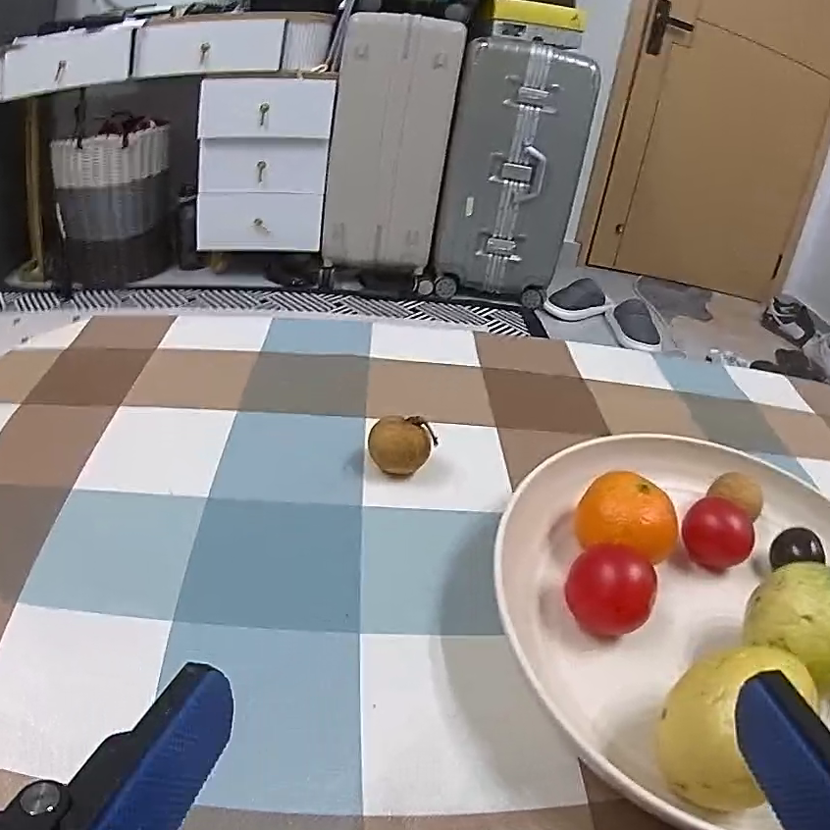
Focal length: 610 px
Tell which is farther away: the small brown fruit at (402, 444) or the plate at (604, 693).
I'd go with the small brown fruit.
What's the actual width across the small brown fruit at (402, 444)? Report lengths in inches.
Around 1.1 inches across.
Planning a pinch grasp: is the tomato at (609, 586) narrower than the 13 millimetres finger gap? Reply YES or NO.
NO.
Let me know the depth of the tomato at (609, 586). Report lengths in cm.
I'd say 19.5 centimetres.
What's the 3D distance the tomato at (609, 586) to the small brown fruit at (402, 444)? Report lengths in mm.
They're about 107 millimetres apart.
